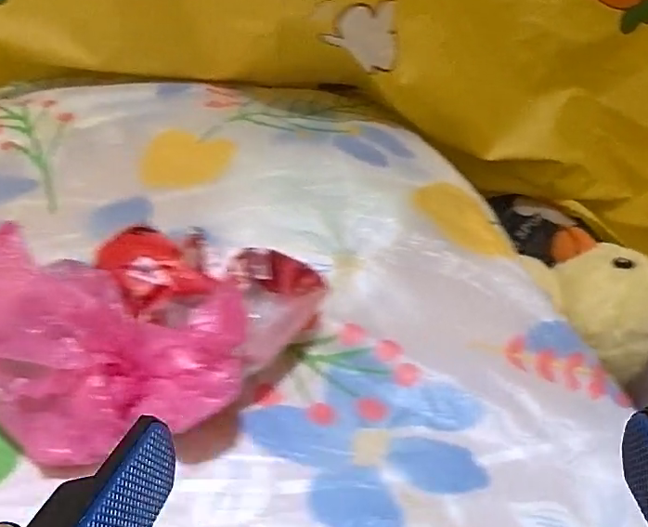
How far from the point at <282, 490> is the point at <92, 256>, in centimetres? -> Estimated: 16.1 centimetres.
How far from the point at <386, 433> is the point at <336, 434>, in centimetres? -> Estimated: 2.2 centimetres.
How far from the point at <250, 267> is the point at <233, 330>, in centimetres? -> Estimated: 5.1 centimetres.
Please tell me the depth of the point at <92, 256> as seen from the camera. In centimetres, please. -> That's 28.5 centimetres.
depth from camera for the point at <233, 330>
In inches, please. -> It's about 7.7 inches away.
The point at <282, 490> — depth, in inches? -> 8.1 inches or so.
